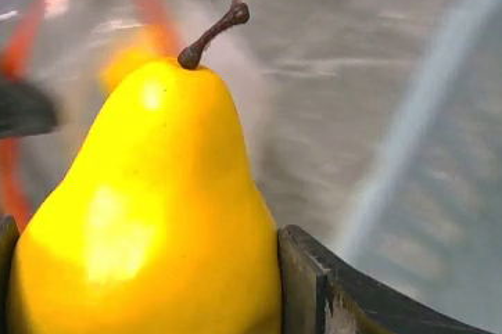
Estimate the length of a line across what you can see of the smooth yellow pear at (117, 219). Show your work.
Real size ~ 5.7 cm
Endpoints: (25, 231), (264, 201)
Apparent size = sqrt((264 - 25)**2 + (231 - 201)**2) = 241 px
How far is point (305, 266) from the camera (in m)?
0.11
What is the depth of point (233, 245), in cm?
11.9
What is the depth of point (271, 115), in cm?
44.4
